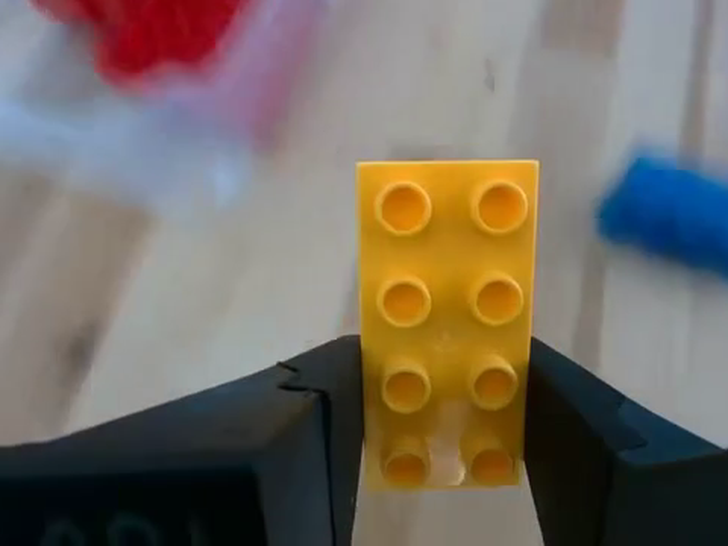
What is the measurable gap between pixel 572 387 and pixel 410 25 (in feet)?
0.693

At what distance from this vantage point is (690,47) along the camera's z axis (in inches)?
8.84

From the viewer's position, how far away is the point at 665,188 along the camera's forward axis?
17.6 cm

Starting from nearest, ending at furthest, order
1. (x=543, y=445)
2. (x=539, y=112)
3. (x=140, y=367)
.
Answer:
1. (x=543, y=445)
2. (x=140, y=367)
3. (x=539, y=112)

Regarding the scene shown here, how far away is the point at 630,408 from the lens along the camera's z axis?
0.228 ft

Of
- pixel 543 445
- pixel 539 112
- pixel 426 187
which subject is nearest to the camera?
pixel 543 445

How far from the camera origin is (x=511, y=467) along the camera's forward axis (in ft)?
0.263

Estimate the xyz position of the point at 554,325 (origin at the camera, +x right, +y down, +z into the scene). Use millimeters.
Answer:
(76, 21, 192)

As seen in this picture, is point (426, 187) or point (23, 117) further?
point (23, 117)

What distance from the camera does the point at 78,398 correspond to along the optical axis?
0.641ft

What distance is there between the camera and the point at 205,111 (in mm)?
228

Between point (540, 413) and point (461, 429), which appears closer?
point (540, 413)

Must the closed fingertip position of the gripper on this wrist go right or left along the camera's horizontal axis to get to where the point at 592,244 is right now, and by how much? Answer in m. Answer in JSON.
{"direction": "right", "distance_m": 0.080}

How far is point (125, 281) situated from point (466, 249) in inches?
6.54

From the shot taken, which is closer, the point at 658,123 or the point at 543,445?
the point at 543,445

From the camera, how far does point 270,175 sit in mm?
218

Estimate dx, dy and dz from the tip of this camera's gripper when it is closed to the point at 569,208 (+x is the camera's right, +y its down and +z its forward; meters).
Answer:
(0.072, -0.048, 0.097)

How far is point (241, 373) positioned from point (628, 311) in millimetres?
156

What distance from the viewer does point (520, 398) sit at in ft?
0.247

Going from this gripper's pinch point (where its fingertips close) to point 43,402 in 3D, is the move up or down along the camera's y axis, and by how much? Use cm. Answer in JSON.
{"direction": "down", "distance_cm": 3.0}

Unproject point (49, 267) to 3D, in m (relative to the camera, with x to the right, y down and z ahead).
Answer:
(-0.131, -0.002, 0.211)

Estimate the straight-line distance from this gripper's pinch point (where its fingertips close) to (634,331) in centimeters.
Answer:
12.3

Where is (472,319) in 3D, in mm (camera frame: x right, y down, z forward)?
(21, 9, 92)

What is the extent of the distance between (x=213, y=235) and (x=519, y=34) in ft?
0.561

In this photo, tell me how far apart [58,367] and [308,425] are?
17.9 cm

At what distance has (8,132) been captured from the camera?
0.759 feet

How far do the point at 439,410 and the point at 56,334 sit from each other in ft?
0.573
